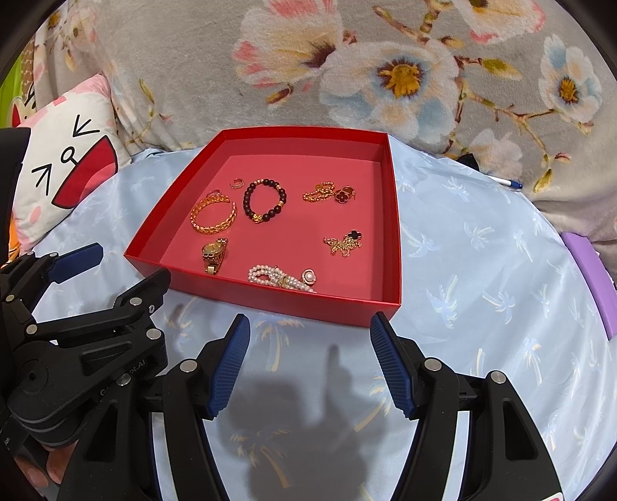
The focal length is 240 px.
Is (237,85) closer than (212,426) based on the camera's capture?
No

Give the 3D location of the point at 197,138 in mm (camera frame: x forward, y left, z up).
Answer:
(418, 238, 254)

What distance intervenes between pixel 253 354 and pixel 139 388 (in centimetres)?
11.5

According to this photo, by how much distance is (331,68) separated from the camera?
27.2 centimetres

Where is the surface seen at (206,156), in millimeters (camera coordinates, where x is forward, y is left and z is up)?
(284, 143, 141)

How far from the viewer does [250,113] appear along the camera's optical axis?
366mm

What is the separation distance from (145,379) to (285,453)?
0.110 meters

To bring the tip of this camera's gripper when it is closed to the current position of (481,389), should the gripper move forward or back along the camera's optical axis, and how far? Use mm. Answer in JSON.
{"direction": "back", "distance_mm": 69}

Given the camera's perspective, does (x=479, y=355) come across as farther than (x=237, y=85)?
No

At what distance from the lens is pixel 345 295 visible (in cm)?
20.2

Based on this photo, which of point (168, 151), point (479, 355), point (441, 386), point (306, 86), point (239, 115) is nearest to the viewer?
point (441, 386)

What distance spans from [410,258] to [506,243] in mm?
150

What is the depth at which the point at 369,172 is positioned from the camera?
0.973ft

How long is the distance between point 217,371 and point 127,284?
220 mm

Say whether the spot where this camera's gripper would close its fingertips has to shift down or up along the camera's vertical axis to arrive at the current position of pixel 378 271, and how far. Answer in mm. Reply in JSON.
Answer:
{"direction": "up", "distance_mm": 25}

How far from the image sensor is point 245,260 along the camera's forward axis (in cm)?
22.6

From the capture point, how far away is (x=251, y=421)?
5.29 inches

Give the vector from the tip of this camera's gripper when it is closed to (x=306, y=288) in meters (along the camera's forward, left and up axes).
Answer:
(0.059, 0.004, 0.013)

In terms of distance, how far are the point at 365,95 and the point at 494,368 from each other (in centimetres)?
39.1

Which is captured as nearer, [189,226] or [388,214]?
[388,214]

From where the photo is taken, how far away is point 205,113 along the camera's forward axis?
0.366 meters

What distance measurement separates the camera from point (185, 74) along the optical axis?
0.950 ft

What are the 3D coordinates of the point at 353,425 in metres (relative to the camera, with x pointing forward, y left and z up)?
(0.134, -0.030, -0.115)

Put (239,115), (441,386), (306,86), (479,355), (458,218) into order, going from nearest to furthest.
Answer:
(441,386) → (479,355) → (458,218) → (306,86) → (239,115)

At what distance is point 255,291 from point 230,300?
41 millimetres

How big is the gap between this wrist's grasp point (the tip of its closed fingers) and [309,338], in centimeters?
5.6

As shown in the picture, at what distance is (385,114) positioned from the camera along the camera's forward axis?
1.053ft
